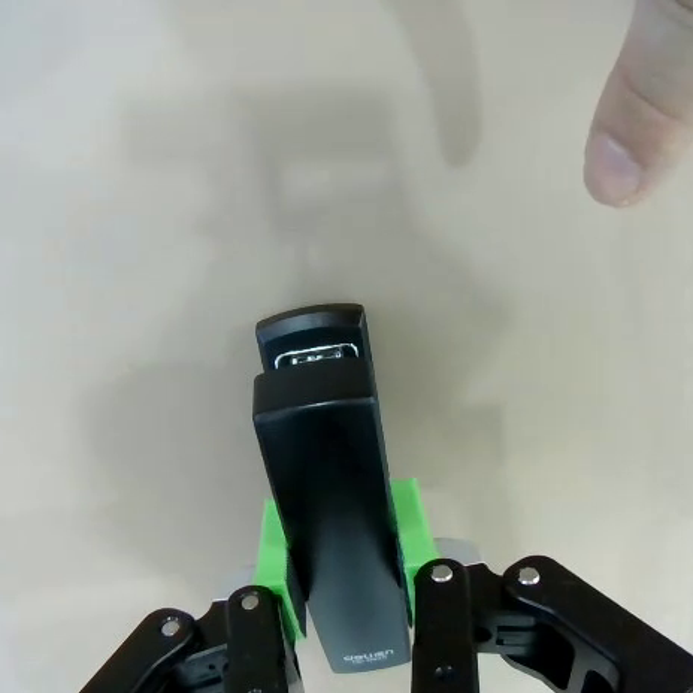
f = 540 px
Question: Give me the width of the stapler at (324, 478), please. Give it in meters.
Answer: 0.026 m

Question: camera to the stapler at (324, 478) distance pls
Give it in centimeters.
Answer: 11.8 cm

